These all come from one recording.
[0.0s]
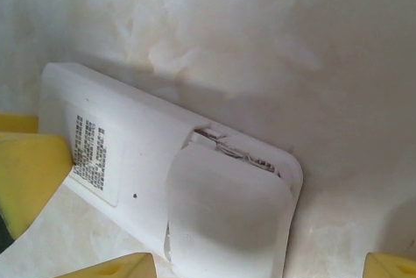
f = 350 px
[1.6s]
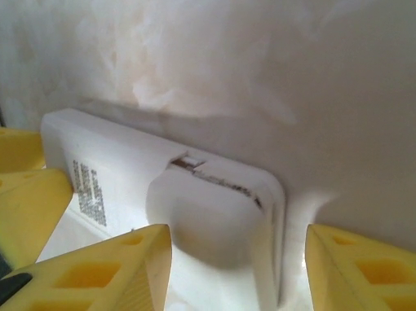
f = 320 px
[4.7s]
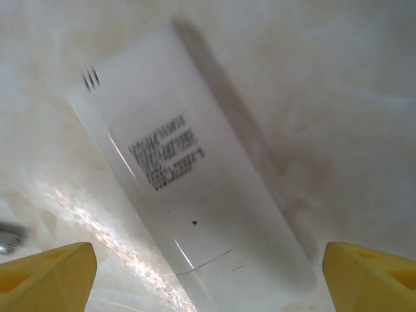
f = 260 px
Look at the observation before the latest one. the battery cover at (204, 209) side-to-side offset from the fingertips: Left 1 cm
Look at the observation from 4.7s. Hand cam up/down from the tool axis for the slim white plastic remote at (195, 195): Up
